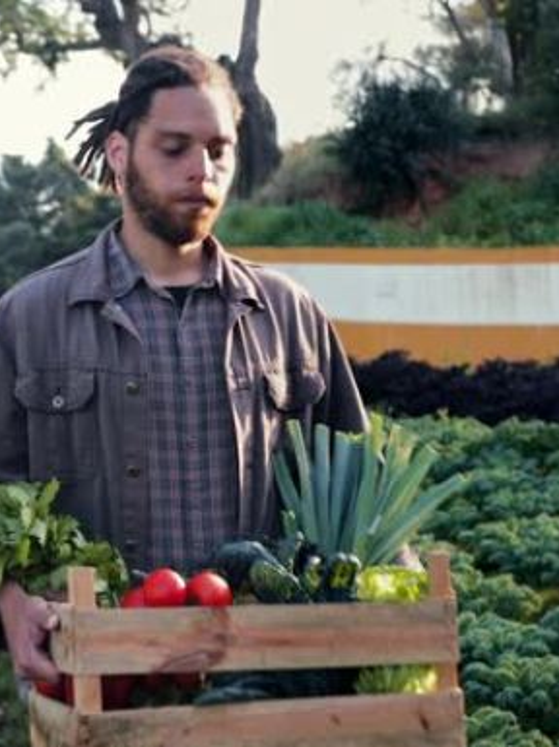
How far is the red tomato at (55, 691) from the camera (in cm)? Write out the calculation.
Edge pixels: (33, 687), (72, 687)
Real size ~ 6.0 cm
Apparent size = 72 - 33 = 39 px
Focal length ~ 1750 px
Depth = focal length * real size / apparent size = 1750 * 6.0 / 39 = 269.2 cm
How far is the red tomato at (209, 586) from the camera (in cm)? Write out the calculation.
Edge pixels: (186, 589), (231, 589)
Real size ~ 6.7 cm
Apparent size = 231 - 186 = 45 px
Depth = focal length * real size / apparent size = 1750 * 6.7 / 45 = 260.6 cm
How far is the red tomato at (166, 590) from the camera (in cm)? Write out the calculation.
Edge pixels: (141, 588), (186, 588)
Real size ~ 6.9 cm
Apparent size = 186 - 141 = 45 px
Depth = focal length * real size / apparent size = 1750 * 6.9 / 45 = 268.3 cm
